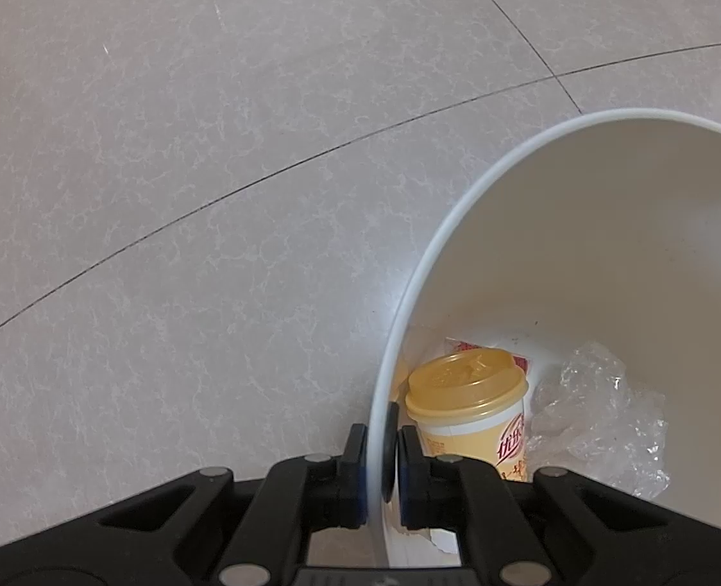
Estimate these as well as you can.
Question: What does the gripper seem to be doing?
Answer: Gripping the rim of a bin

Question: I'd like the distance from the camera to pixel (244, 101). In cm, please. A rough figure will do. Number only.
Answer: 38

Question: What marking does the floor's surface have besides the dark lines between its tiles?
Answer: Pale, marble-like veins

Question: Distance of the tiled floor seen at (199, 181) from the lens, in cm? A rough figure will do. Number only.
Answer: 36

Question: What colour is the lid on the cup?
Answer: The cup's lid is yellow-orange.

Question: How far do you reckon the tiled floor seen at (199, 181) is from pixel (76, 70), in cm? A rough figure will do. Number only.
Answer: 24

